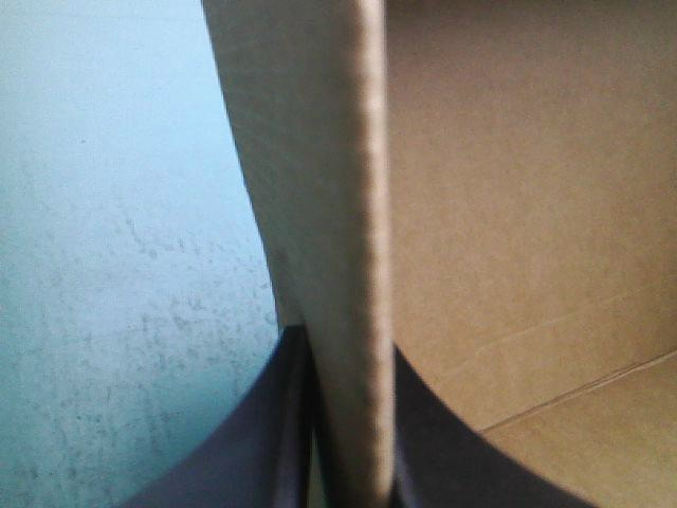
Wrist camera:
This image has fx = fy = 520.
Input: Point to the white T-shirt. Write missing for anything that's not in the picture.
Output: missing
